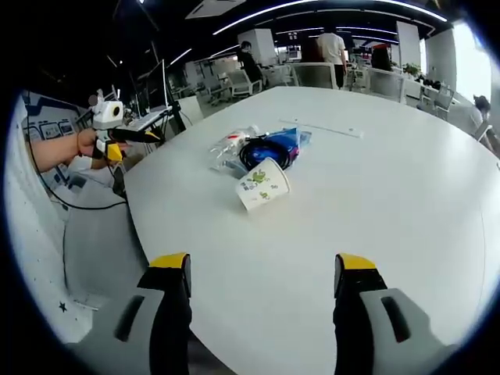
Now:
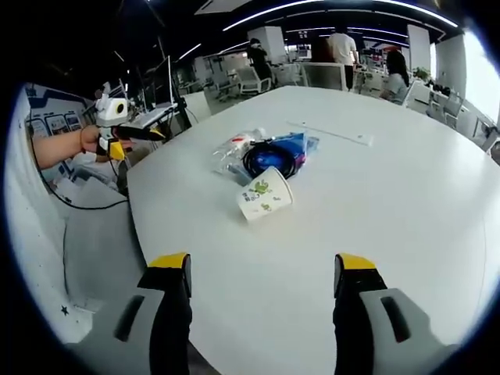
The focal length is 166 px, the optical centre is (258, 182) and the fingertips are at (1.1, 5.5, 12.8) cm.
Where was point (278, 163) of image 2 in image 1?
[273, 156]
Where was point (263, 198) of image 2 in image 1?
[261, 186]
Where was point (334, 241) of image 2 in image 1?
[330, 235]
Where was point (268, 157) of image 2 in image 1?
[263, 152]
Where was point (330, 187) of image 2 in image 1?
[325, 177]
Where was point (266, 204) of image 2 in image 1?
[264, 192]
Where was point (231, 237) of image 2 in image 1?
[231, 228]
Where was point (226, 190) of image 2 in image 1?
[223, 185]
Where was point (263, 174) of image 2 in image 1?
[260, 164]
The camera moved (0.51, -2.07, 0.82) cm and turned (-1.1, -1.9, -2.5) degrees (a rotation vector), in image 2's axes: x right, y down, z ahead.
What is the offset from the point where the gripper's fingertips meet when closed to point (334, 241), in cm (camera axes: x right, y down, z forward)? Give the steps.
Same point in image 1: (330, 235)
Lens distortion: too large to triangulate
Estimated depth ≈ 22.0 cm
Right of the camera ≈ 11.6 cm
Down from the camera ≈ 9.0 cm
Offset = (right, down, depth) - fingertips = (11.6, 9.0, 22.0) - (1.1, 5.5, 12.8) = (10.5, 3.5, 9.2) cm
Between the fingers? no
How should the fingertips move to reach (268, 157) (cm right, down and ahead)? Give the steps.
Same point in image 1: (263, 152)
Lens distortion: small
Corrected for the turn = (263, 152) rotated by (1.1, 1.9, 2.5) degrees = (270, 149)
Disparity in y = 149 - 157 = -8 px, too small to triangulate
Estimated depth ≈ 36.8 cm
Right of the camera = (x - centre x) * depth / focal length = (268 - 258) * 36.8 / 166 = 2.2 cm
Down from the camera = (y - centre y) * depth / focal length = (157 - 182) * 36.8 / 166 = -5.5 cm
Offset = (right, down, depth) - fingertips = (2.2, -5.5, 36.8) - (1.1, 5.5, 12.8) = (1.1, -11.0, 24.0) cm
Between the fingers? no
